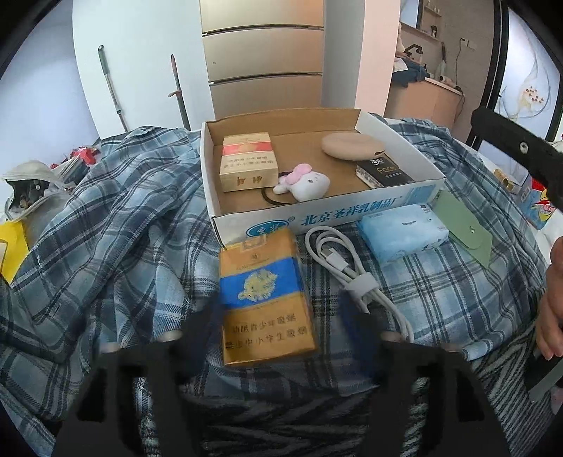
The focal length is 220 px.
> How far does the camera sit from the blue plaid cloth? [cm]
13.8cm
> Do you know how wide the red-and-cream cigarette carton is? [cm]
5.6cm
> Checking: how far is the blue plaid cloth located at (116, 253) from the round beige compact case located at (352, 146)? [cm]
25.7cm
